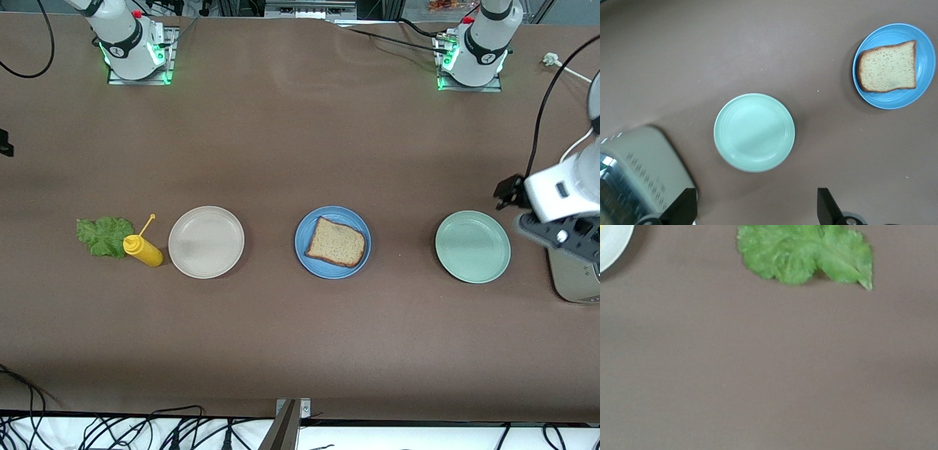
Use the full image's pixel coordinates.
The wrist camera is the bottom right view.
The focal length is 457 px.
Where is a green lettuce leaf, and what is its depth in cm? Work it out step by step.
Pixel: (803, 235)
Edges: (737, 230), (864, 238)
Apparent size = √((864 - 737)² + (238 - 230)²) = 127 px
True size ≈ 14.4 cm
Distance from the camera = focal length × true size / apparent size = 457 × 14.4 / 127 = 51.8 cm
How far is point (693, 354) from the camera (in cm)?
56.7
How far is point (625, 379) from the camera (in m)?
0.580
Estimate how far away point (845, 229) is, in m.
0.512
